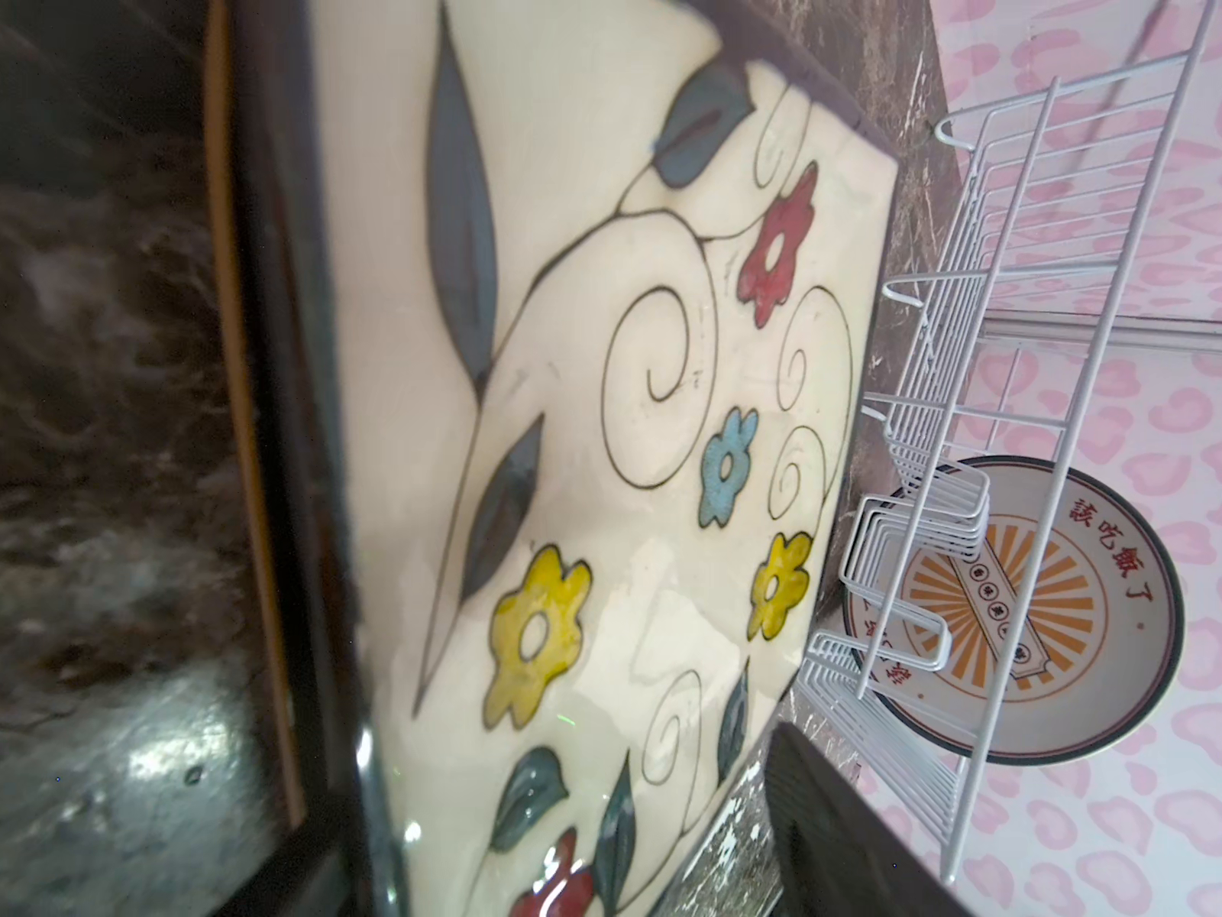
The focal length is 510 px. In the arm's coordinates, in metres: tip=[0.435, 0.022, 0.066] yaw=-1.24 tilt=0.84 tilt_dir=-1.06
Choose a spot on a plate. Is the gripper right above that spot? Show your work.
Plate: pixel (1097, 654)
Going straight down, the gripper lands at: (529, 698)
Offset right in the image ≈ 0.343 m
Offset up in the image ≈ -0.129 m (as if seen from straight overhead; perspective puts the point's pixel above the landing spot)
Image right, in the arm's axes = (cos(yaw), sin(yaw)) = (cos(-1.24), sin(-1.24)) = (0.325, -0.946)
Image up, in the arm's axes = (-sin(yaw), cos(yaw)) = (0.946, 0.325)
Move = offset right × image right + offset up × image up = 0.343 × (0.325, -0.946) + (-0.129) × (0.946, 0.325) = (-0.011, -0.366) m
Target = tip + move = (0.435, 0.022) + (-0.011, -0.366) = (0.424, -0.344) m
Length of the move = √((-0.011)² + (-0.366)²) = 0.366 m
Lined up (within 0.02 m)? 0.366 ≥ 0.02, so no
